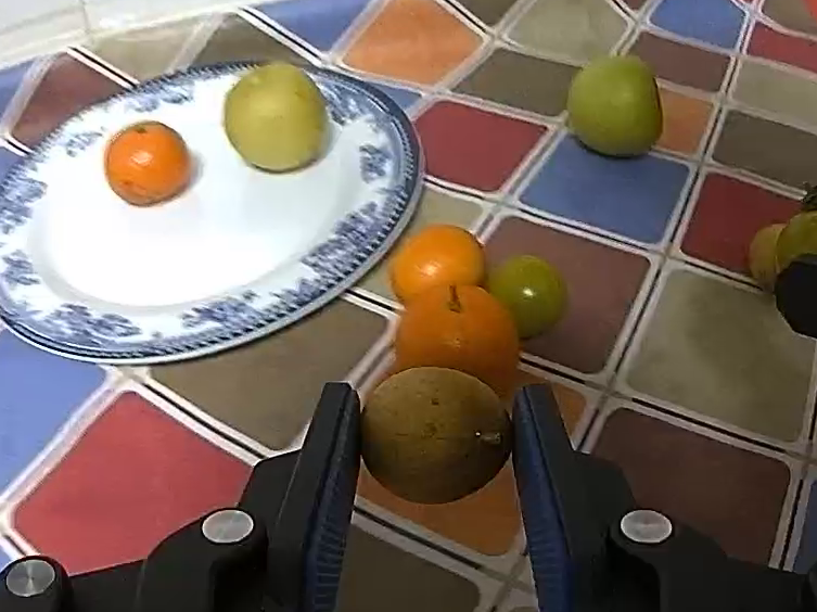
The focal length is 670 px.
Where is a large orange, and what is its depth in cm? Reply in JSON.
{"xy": [451, 326], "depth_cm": 20.1}
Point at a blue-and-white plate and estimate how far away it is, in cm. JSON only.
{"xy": [96, 276], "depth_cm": 26.0}
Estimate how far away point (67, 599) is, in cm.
6.4
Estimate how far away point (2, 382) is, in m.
0.22
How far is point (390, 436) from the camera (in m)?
0.11
